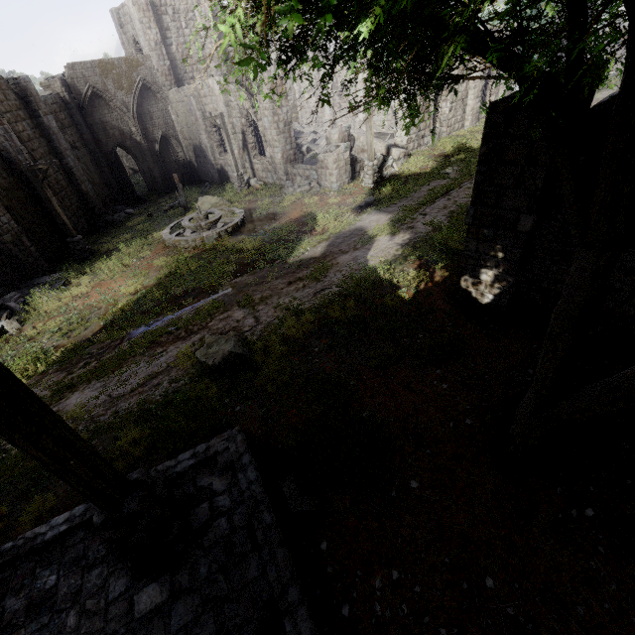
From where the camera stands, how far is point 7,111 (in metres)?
17.0

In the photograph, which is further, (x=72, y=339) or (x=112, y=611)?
(x=72, y=339)

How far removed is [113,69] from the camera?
24.3 m

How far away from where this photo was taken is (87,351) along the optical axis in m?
9.81

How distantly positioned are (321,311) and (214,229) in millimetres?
9029

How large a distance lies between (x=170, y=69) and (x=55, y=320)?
85.4 feet

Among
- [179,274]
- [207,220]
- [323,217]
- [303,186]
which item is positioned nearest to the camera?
[179,274]

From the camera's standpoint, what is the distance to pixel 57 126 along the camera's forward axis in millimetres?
20531

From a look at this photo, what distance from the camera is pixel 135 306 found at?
38.3ft

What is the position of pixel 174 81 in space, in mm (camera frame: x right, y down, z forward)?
(-12376, -20341, 27406)

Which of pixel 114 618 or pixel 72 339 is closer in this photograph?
pixel 114 618

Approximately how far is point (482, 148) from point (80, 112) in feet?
97.9

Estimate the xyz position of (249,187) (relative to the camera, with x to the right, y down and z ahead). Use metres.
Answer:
(-5.02, -9.64, 23.45)

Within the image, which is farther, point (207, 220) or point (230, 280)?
point (207, 220)

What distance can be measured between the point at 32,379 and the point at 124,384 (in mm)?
3400

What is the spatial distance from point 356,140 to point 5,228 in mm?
20494

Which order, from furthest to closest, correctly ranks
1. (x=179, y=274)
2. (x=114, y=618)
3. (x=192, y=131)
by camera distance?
(x=192, y=131), (x=179, y=274), (x=114, y=618)

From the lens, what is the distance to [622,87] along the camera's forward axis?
2291 mm

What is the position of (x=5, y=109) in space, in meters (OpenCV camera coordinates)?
(-16.65, -11.09, 16.94)

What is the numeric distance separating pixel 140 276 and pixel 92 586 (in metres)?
11.5

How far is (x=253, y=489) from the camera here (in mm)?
4926

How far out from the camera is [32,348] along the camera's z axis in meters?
10.1

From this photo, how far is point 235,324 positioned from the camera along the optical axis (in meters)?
9.59
